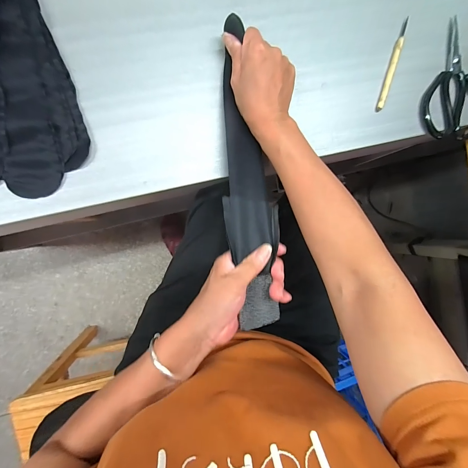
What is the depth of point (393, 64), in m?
0.40
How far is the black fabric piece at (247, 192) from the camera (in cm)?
32.4
